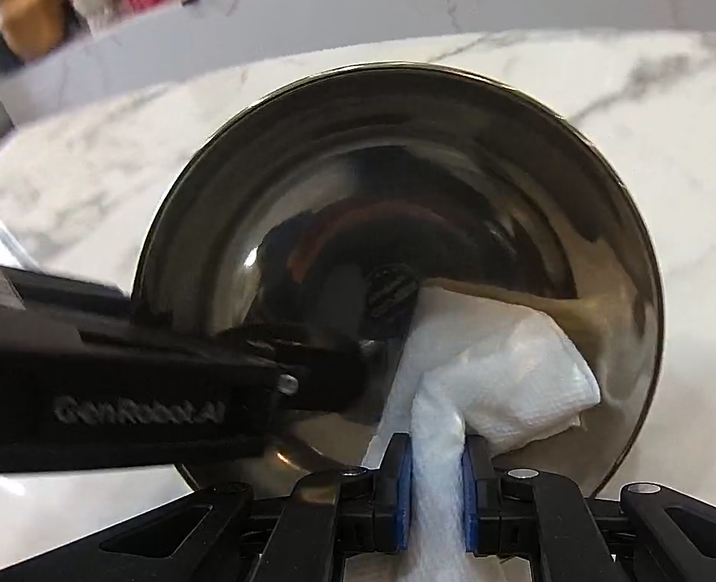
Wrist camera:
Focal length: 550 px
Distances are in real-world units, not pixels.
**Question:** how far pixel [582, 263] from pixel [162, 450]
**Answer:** 102 mm.

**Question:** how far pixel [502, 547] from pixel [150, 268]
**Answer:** 97 mm.

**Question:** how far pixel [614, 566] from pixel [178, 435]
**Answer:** 78 mm.

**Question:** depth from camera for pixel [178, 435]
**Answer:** 99 mm.

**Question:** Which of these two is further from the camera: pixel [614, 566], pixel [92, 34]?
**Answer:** Pixel [92, 34].

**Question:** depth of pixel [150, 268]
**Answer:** 125 mm.

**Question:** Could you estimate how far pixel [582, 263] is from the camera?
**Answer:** 127 mm.

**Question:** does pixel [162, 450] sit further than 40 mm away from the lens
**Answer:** Yes.

